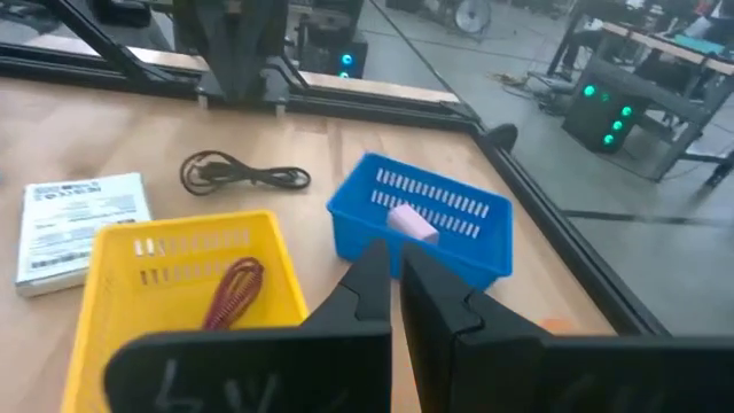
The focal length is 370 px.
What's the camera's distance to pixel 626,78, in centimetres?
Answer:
Around 299.8 cm
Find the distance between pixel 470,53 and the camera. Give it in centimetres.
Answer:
Around 463.5 cm
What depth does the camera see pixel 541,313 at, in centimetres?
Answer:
Around 32.8 cm
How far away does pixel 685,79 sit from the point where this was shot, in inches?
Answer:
Around 113.2 in
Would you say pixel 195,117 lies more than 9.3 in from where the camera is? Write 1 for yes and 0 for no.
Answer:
1
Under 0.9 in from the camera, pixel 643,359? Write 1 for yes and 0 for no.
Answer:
0
